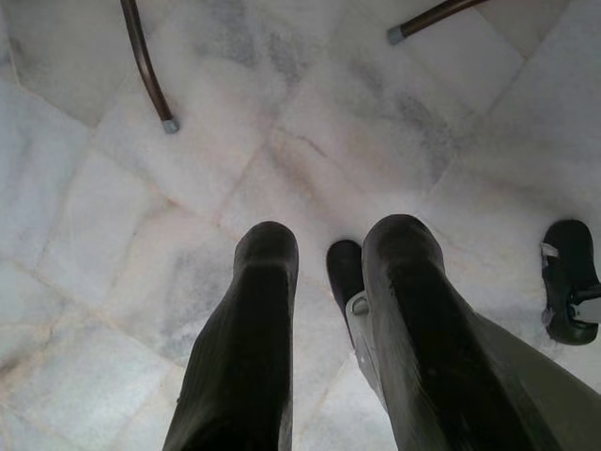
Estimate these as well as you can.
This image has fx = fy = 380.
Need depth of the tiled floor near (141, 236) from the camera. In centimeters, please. 63.7 centimeters
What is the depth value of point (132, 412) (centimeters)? 65.0 centimeters
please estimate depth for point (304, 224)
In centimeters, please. 61.7 centimeters
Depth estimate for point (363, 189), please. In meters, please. 0.609 meters
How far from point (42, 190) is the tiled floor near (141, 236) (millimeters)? 195 millimeters
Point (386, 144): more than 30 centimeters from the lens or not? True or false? True
